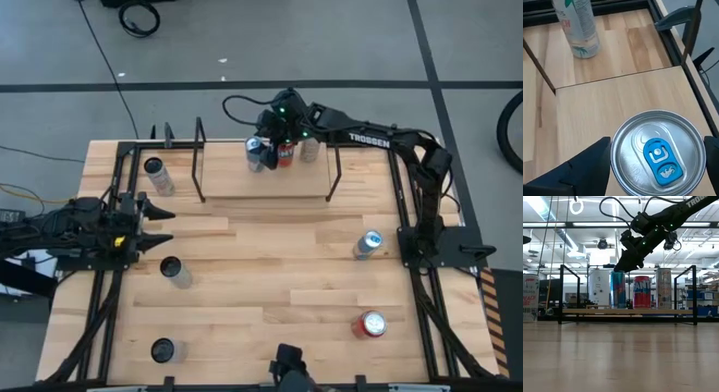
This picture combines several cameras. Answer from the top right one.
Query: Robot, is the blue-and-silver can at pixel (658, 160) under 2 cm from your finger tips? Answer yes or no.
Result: Yes
